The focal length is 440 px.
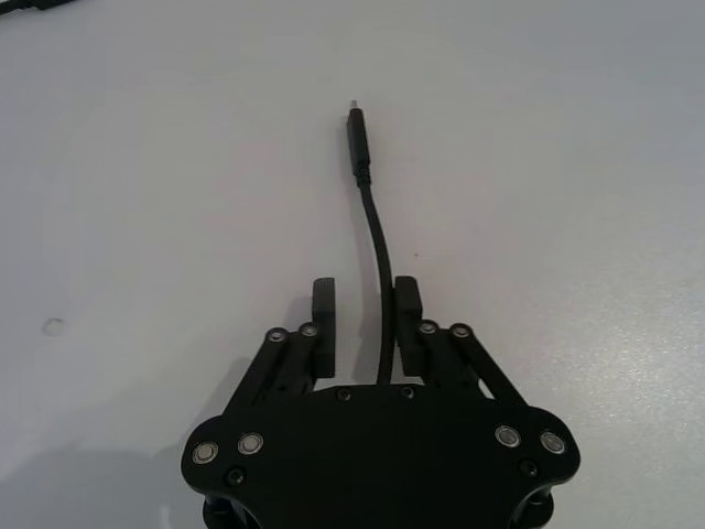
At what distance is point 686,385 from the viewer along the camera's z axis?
0.181m

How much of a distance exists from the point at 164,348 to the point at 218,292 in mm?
34

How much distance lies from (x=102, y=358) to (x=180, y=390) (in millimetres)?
39

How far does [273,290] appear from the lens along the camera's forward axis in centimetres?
20.3

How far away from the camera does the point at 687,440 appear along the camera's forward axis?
172 millimetres

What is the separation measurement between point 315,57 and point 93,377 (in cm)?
21.1

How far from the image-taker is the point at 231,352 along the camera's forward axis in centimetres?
19.0

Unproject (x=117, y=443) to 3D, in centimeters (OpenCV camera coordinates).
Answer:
(-9.6, 7.3, 17.6)

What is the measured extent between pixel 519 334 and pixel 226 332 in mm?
130

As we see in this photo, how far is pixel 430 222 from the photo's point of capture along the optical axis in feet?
0.693

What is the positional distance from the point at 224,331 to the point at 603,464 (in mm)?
166

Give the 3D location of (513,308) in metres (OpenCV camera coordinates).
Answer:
(0.073, 0.019, 0.194)

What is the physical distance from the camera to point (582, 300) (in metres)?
0.196

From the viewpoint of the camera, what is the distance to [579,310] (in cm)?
19.4

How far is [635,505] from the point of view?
0.164m

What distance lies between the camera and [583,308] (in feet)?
0.638

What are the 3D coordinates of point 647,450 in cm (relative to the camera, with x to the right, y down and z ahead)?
(11.8, 7.3, 17.1)
